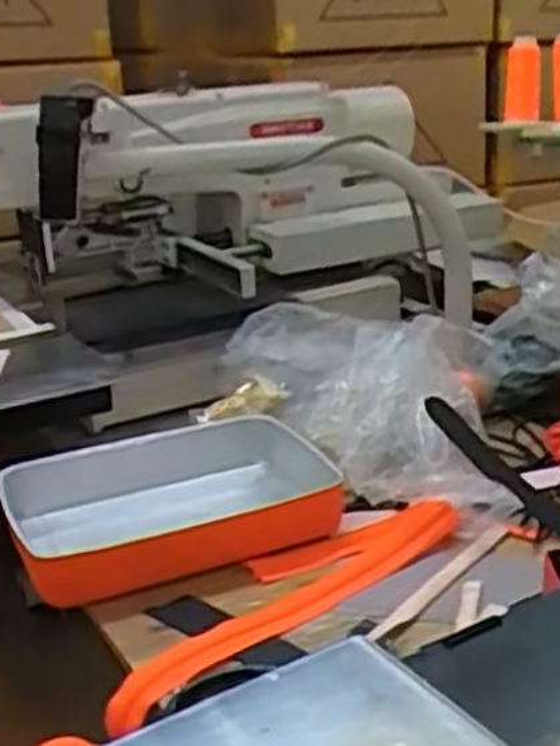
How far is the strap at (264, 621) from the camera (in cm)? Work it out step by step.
Edges: (105, 717), (451, 507)
Actual size ≈ 31.0 cm
Apparent size = sqrt((451 - 105)^2 + (717 - 507)^2) = 405 px
Focal length ≈ 980 px
Distance = focal length * actual size / apparent size = 980 * 31.0 / 405 = 75.0 cm
